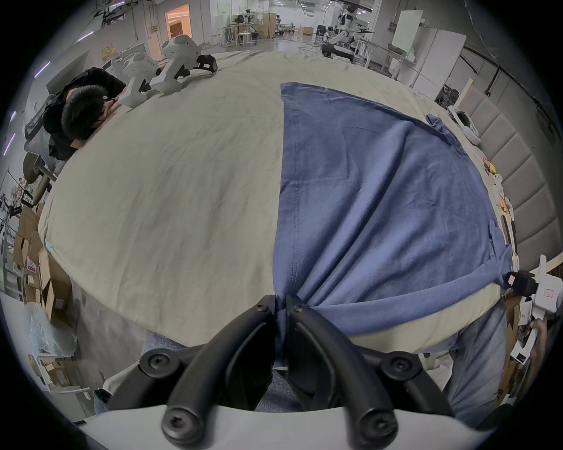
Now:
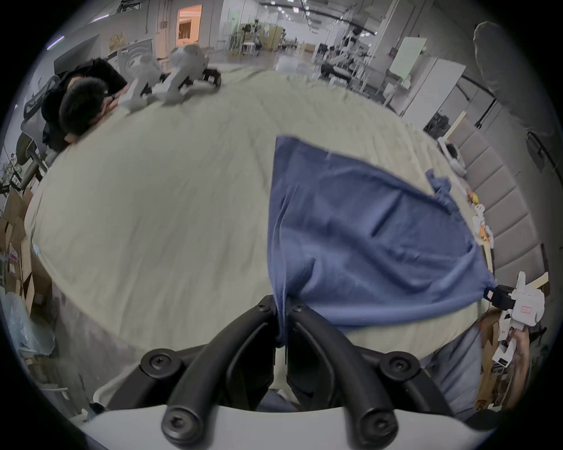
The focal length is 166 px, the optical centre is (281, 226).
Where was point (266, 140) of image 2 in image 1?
[265, 108]
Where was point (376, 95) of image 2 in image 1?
[382, 71]
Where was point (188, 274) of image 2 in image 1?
[184, 234]
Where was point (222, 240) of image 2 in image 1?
[219, 196]
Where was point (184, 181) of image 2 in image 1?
[182, 151]
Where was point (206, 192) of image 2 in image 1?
[204, 157]
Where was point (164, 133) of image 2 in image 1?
[164, 117]
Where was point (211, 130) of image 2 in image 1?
[209, 106]
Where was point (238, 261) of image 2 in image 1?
[235, 215]
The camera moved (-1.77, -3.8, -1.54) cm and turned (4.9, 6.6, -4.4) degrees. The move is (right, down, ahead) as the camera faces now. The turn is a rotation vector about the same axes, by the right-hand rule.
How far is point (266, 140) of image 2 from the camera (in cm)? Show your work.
Match in image 1: (265, 108)
Lens distortion: too large to triangulate
Depth by eye ≈ 28.4 cm
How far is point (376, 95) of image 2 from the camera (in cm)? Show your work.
Match in image 1: (382, 71)
Lens distortion: too large to triangulate
Depth by eye ≈ 289.8 cm
